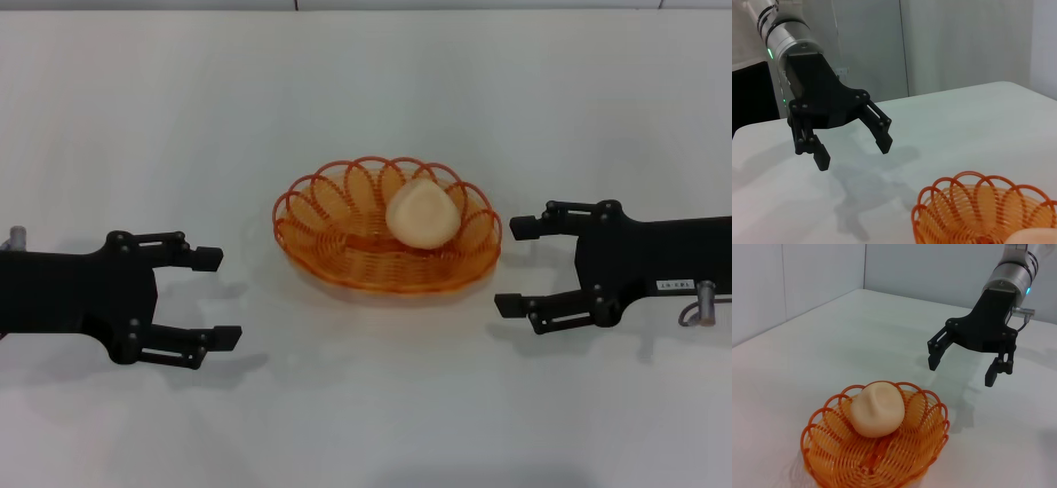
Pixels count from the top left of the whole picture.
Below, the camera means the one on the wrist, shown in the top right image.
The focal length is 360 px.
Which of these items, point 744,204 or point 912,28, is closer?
point 744,204

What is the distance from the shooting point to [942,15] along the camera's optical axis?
119.0cm

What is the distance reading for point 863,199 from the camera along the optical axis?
442mm

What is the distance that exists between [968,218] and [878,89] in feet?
4.762

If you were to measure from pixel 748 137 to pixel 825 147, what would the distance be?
15.6cm

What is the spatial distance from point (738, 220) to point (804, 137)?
0.170m

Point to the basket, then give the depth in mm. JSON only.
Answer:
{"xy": [985, 213], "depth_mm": 318}

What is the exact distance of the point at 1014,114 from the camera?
656 millimetres

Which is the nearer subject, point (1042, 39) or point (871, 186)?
point (871, 186)

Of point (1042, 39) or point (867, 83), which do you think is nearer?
point (1042, 39)

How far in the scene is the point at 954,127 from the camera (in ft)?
2.035

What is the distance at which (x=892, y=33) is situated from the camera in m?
1.628

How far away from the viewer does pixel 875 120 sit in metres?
0.364

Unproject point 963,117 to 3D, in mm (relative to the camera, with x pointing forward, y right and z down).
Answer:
(657, 126, -8)

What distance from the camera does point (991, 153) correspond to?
52.9 centimetres

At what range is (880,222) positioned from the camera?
399 mm

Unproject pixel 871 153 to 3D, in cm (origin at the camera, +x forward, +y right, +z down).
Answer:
(55.2, -3.4, 4.8)

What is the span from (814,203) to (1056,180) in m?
0.301
